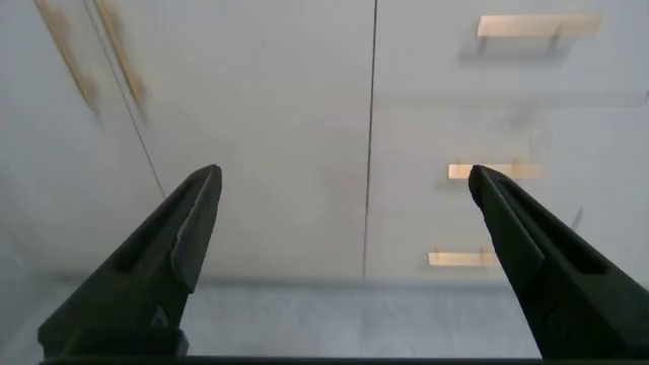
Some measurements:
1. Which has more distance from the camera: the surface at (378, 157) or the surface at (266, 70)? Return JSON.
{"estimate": "surface at (378, 157)"}
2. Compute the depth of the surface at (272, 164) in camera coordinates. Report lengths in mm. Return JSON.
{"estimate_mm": 624}
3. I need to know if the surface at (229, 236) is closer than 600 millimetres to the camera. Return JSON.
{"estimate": false}
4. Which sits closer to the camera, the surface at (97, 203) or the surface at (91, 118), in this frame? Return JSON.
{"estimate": "surface at (91, 118)"}
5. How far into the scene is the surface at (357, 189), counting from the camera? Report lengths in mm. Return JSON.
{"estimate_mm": 657}
